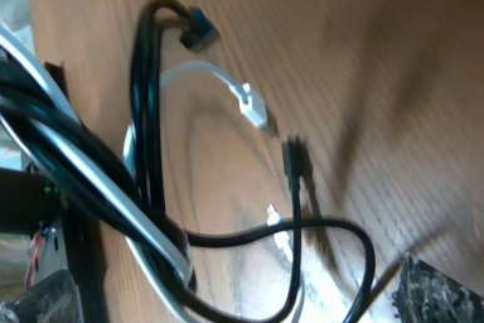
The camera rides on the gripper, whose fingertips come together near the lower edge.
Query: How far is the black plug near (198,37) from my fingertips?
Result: ~286 millimetres.
